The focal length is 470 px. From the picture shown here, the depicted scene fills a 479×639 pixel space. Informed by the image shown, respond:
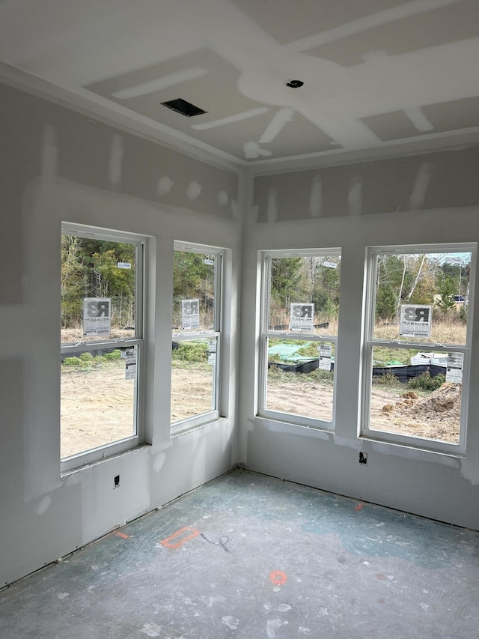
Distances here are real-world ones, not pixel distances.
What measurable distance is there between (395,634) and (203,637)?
1008mm

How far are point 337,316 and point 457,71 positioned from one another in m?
2.17

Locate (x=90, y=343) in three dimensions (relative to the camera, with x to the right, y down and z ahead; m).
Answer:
(-1.05, 0.17, 3.33)

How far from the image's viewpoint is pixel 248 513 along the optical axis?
3.80m

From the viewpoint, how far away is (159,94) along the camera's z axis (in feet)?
9.60

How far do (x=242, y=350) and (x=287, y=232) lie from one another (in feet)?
4.03

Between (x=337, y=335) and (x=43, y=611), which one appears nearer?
(x=43, y=611)

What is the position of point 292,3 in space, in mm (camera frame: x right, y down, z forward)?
(215, -1288, 1923)

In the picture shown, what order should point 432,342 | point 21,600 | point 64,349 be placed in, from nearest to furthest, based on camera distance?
1. point 21,600
2. point 64,349
3. point 432,342

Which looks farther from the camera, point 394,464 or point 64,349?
point 394,464

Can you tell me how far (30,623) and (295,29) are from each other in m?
3.23

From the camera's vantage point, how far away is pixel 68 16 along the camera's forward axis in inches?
82.3

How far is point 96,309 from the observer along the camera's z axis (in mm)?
3375

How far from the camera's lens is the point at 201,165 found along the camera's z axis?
4078mm

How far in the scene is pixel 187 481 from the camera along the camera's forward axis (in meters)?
4.14

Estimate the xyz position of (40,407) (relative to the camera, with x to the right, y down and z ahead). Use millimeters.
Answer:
(-1254, 553, 2975)

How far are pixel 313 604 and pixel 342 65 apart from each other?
9.75 feet

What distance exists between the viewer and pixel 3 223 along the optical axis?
2.72 metres

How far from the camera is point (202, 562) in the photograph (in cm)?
310

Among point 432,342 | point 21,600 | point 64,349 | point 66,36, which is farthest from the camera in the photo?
point 432,342

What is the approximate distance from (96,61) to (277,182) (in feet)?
7.24

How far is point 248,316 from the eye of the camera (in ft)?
15.2

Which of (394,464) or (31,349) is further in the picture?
(394,464)
